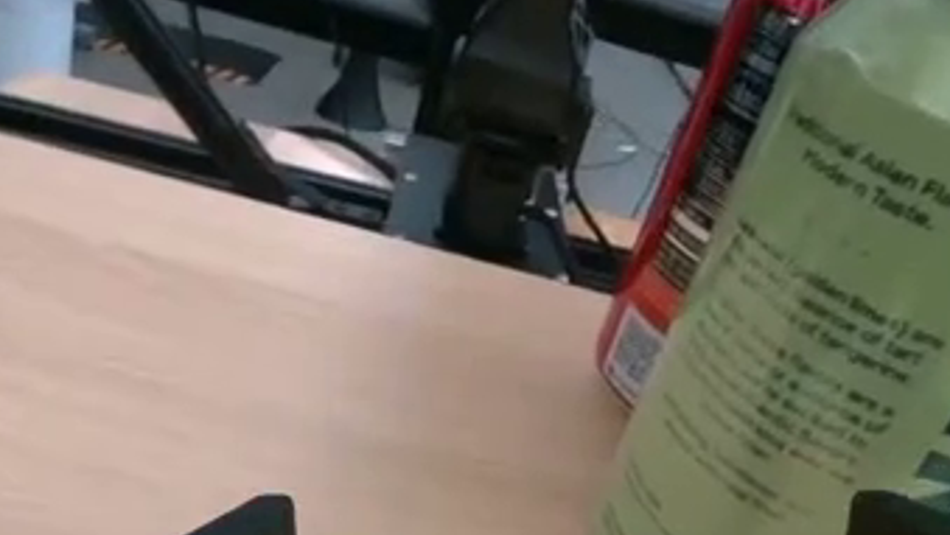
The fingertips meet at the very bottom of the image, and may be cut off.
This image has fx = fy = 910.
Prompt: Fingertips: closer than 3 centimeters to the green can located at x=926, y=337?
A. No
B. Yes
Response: A

